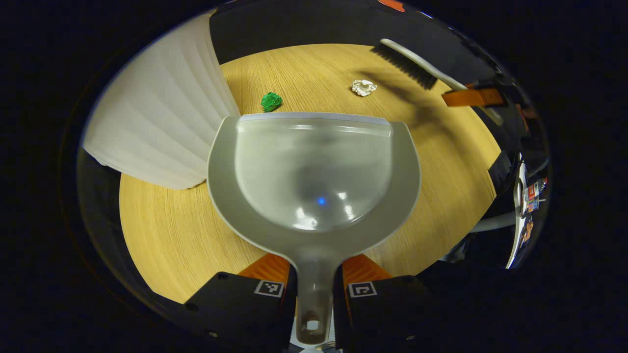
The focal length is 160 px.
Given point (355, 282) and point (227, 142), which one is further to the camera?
point (227, 142)

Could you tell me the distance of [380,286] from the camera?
2.40 inches

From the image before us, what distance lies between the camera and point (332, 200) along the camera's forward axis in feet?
0.523

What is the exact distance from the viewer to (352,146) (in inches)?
6.53

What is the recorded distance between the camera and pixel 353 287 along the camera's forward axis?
6.6 centimetres

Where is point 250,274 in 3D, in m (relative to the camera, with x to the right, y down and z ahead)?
(-0.041, 0.070, 0.078)

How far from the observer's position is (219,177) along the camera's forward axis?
0.136m

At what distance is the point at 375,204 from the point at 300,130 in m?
0.121

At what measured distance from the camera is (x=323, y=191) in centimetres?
16.2

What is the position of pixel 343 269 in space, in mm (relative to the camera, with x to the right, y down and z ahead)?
(20, 70, 89)

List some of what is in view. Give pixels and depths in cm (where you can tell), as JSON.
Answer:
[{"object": "green wad", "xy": [271, 101]}, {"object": "dustpan", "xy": [314, 166], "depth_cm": 16.7}, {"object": "table", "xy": [441, 162]}, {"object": "white wad", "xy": [364, 88]}, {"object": "white ribbed bin", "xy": [157, 117]}]

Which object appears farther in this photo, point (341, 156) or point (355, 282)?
point (341, 156)

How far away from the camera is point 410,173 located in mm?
138

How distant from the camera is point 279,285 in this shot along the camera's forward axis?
0.221 ft

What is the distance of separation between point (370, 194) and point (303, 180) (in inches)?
2.92

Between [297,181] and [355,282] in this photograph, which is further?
[297,181]

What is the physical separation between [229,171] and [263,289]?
0.135 m

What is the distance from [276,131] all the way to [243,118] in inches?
1.85
